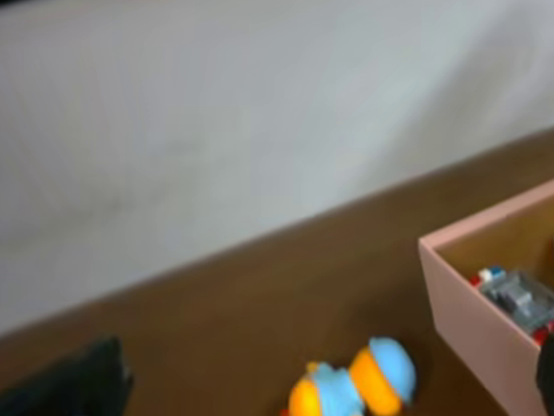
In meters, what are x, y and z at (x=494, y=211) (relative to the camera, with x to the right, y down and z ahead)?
(0.191, 0.003, 0.357)

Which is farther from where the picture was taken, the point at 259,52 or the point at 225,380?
the point at 259,52

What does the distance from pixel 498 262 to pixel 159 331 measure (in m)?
0.397

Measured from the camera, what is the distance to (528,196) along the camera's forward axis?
1.179 feet

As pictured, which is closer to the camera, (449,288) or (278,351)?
(449,288)

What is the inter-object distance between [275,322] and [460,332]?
8.42 inches

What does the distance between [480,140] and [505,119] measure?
0.055 m

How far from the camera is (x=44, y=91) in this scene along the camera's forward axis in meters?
0.567

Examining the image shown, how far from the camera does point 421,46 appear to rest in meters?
0.604

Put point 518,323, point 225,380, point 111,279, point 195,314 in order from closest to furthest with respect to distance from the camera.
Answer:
point 518,323
point 225,380
point 195,314
point 111,279

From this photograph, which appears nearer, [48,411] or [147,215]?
[48,411]

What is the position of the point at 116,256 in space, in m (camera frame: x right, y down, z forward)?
(-0.227, 0.070, 0.659)

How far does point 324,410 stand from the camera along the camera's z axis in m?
0.316

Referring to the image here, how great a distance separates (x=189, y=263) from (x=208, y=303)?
12.6 cm

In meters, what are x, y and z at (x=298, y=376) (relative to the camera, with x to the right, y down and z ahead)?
(0.021, 0.156, 0.403)

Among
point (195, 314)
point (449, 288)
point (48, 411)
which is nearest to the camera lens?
point (48, 411)

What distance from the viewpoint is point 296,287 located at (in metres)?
0.529

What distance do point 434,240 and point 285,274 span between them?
250 millimetres

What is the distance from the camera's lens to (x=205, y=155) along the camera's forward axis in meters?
0.622

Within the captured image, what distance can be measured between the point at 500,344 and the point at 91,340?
0.492 meters

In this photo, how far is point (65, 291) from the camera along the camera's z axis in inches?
26.28

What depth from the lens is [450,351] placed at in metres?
0.364

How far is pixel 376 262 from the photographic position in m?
0.518
